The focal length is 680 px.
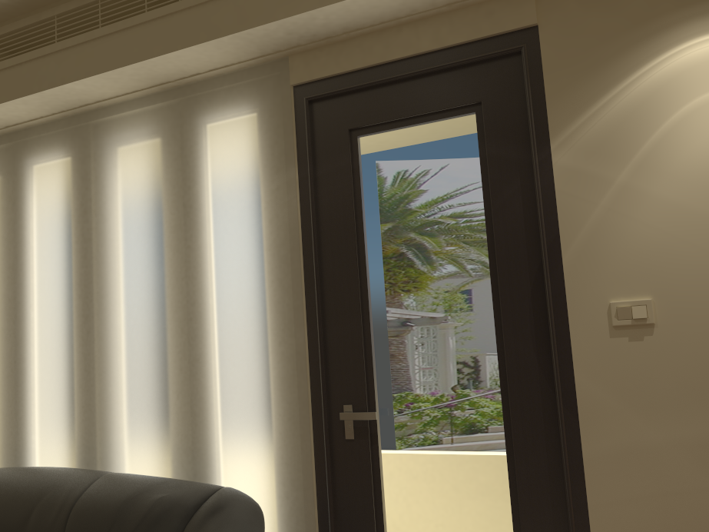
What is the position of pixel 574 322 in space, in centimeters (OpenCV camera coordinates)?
(74, 19, 231)

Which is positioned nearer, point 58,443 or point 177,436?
point 177,436

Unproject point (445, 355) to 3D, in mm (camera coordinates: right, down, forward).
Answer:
(341, 333, 2548)

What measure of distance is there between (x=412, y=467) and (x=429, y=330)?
1.68 feet

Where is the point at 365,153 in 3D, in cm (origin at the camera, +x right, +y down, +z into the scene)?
(4, -45, 275)

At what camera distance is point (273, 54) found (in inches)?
111

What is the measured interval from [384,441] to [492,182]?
3.48ft

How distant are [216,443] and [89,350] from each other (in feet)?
2.71

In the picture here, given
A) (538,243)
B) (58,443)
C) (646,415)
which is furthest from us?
(58,443)

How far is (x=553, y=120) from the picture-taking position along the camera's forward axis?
2.38m

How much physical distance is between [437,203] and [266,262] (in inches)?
29.6

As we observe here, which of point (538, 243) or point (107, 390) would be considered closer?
point (538, 243)

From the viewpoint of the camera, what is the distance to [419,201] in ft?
8.64

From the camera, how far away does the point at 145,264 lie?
10.2ft

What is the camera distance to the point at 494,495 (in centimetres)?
244

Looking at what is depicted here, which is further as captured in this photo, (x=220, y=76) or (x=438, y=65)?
(x=220, y=76)

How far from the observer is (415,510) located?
2558mm

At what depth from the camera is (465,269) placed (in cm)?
254

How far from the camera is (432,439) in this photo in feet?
8.36

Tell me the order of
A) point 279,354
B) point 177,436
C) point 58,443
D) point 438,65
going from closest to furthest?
point 438,65, point 279,354, point 177,436, point 58,443

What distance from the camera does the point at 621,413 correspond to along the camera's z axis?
223cm

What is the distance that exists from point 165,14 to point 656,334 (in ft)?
7.28

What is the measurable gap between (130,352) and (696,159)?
2.41 metres
